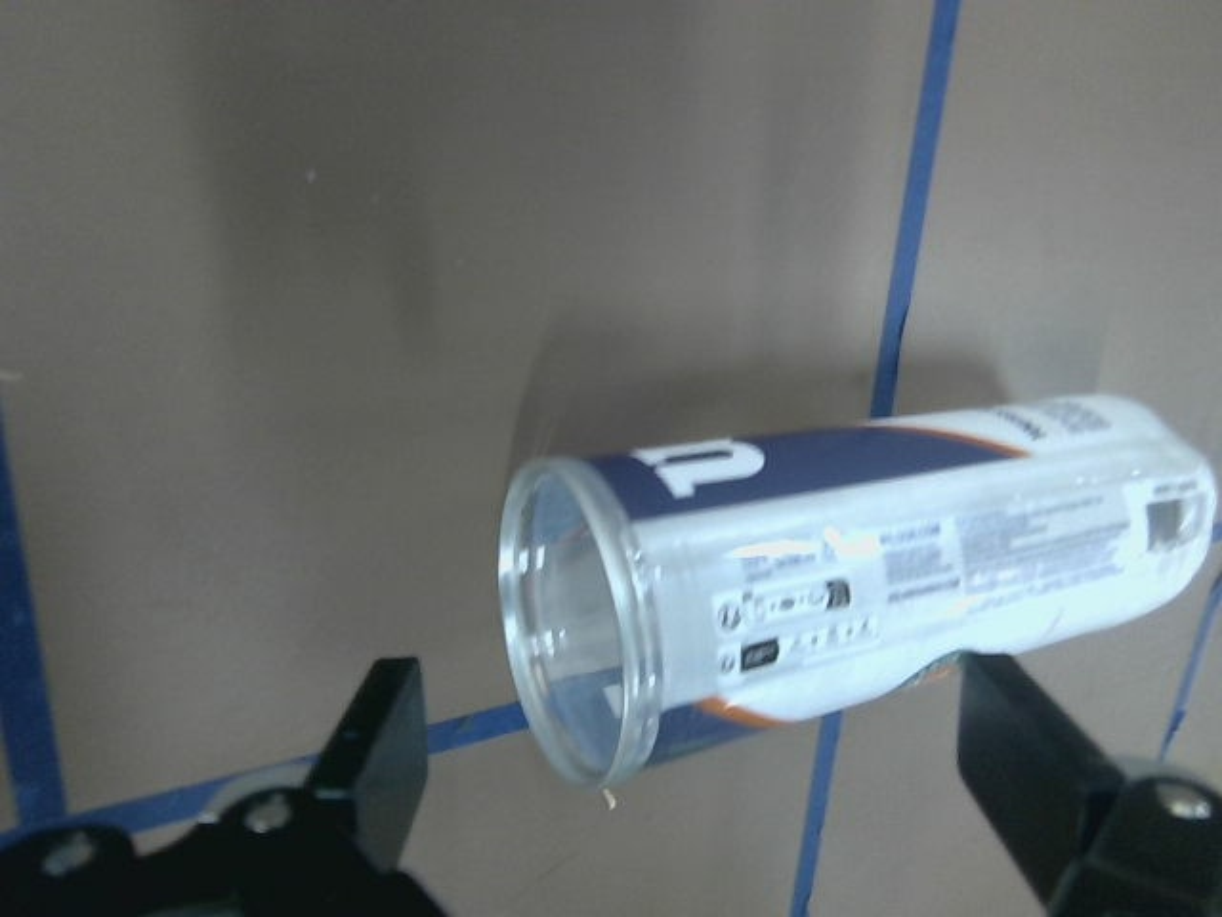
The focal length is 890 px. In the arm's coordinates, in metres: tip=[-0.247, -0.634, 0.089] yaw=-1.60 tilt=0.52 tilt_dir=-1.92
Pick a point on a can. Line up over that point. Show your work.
Can: at (715, 591)
Going straight down, the gripper lands at: (597, 582)
Gap right in the picture ≈ 0.025 m
Gap up in the picture ≈ -0.005 m
Picture right, in the arm's axes = (cos(yaw), sin(yaw)) = (cos(-1.60), sin(-1.60)) = (-0.029, -1.000)
Picture up, in the arm's axes = (-sin(yaw), cos(yaw)) = (1.000, -0.029)
Move = gap right × picture right + gap up × picture up = 0.025 × (-0.029, -1.000) + (-0.005) × (1.000, -0.029) = (-0.006, -0.025) m
New position = tip + move = (-0.247, -0.634) + (-0.006, -0.025) = (-0.253, -0.659) m
Length of the move = √((-0.006)² + (-0.025)²) = 0.026 m
Lined up before moving (within 0.02 m)? 0.026 ≥ 0.02, so no
